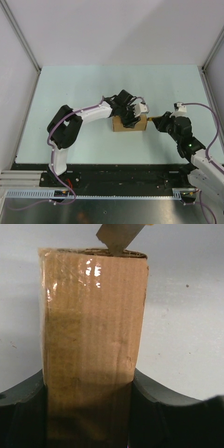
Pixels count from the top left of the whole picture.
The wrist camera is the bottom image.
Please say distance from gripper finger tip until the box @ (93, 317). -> My estimate: 6.7 centimetres.
